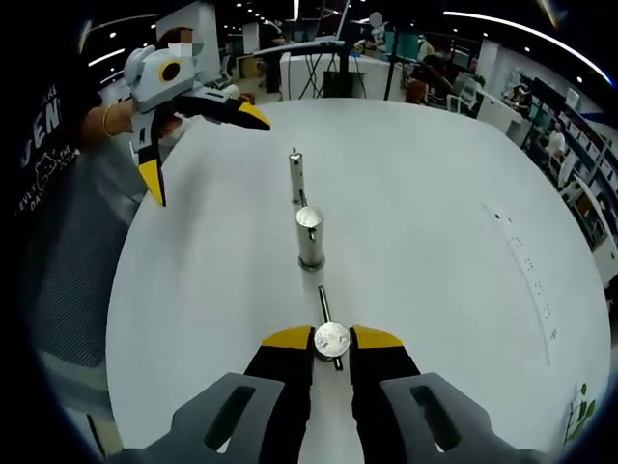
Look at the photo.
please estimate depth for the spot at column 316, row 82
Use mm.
The camera is 1550 mm from the spot at column 316, row 82.
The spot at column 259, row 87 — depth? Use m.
3.130 m, roughly.
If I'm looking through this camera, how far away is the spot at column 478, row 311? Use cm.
About 16.0 cm from the camera.
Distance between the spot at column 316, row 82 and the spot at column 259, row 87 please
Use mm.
It's about 2466 mm.
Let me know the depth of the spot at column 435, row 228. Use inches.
Around 8.8 in.
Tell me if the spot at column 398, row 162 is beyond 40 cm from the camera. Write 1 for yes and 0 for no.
0
